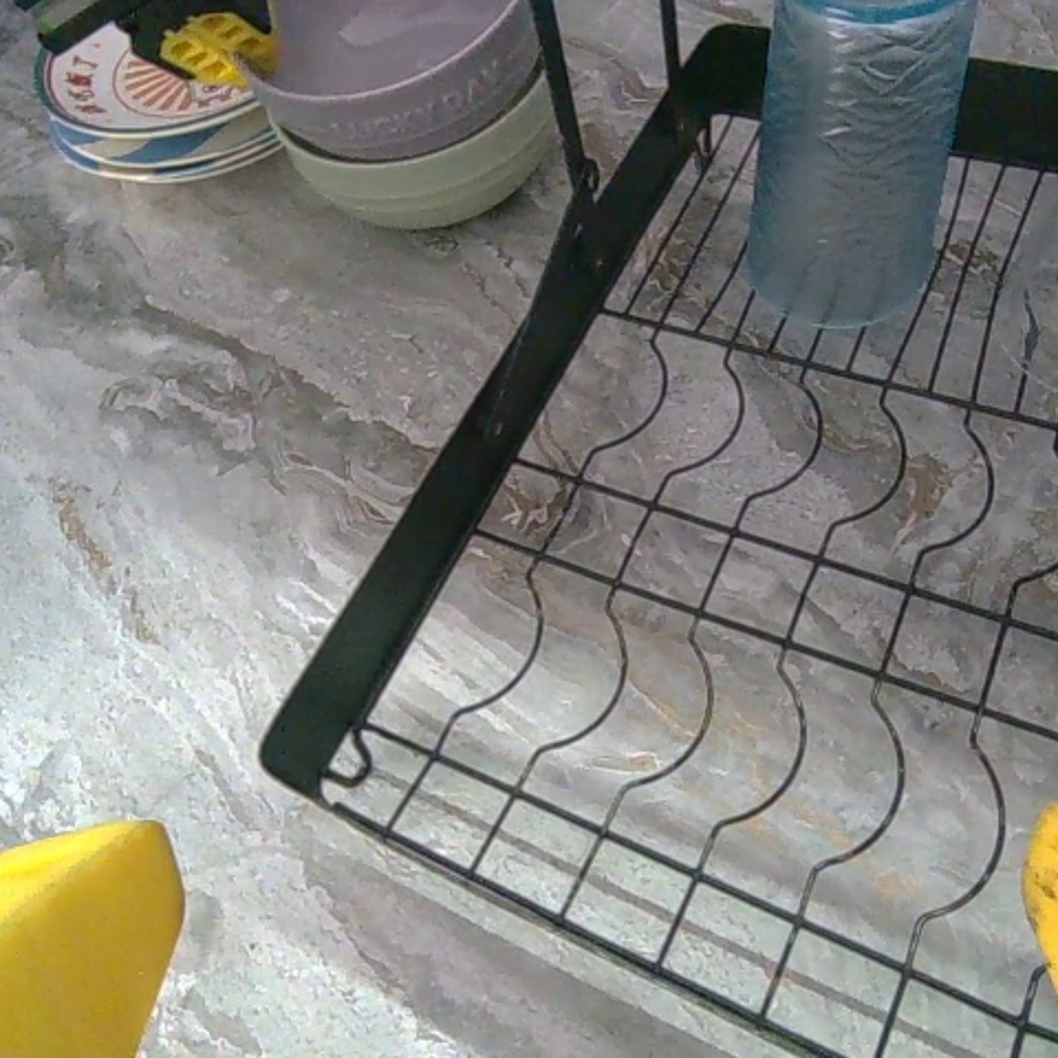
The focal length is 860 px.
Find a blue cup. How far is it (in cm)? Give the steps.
Position in the image: (854, 155)
Opposite edges: (759, 148), (945, 169)
Apparent size = sqrt((945 - 759)^2 + (169 - 148)^2) = 187 px
Actual size: about 7.3 cm
Distance from the camera = focal length * actual size / apparent size = 860 * 7.3 / 187 = 33.6 cm
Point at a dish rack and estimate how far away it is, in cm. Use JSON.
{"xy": [435, 508], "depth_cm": 33.0}
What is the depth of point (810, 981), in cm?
29.3
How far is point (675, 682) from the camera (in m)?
0.35
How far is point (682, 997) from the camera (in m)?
0.30
